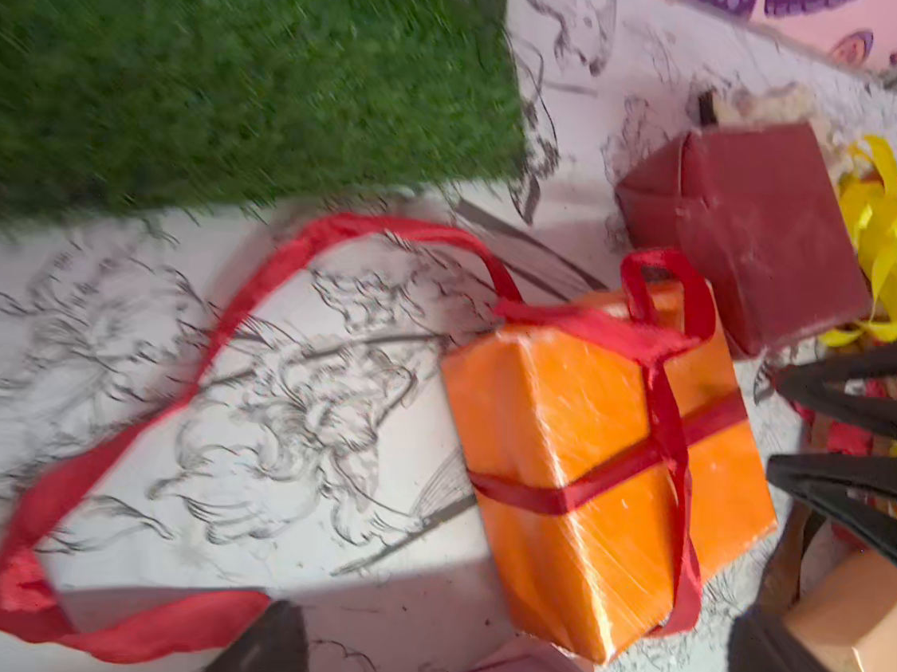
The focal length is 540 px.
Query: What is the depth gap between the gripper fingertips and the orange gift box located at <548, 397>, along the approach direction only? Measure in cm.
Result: 12.8 cm
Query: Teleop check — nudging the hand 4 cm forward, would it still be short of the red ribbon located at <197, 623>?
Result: yes
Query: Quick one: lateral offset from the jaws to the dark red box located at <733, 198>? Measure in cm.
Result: right by 13.1 cm
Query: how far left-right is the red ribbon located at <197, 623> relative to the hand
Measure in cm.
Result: left by 12.9 cm
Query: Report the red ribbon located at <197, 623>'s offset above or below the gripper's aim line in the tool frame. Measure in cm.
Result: down by 10.8 cm
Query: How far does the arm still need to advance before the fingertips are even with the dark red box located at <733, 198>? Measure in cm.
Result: 26.4 cm
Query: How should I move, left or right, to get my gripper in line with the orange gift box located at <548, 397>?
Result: right
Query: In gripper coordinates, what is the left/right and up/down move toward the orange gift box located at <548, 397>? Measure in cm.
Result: right by 1.2 cm / down by 3.8 cm
